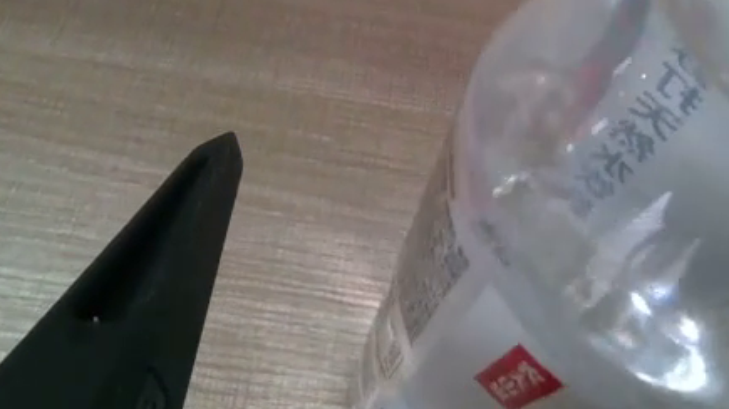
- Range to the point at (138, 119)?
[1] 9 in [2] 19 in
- [1]
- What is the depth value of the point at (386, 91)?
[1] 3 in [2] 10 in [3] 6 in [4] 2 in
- [2]
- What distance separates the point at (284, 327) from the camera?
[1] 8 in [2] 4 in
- [1]
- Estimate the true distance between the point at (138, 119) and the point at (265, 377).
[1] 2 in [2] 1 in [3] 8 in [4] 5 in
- [4]
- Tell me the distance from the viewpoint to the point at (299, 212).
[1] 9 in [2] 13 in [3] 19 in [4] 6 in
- [1]
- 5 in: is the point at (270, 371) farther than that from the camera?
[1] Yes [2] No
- [1]
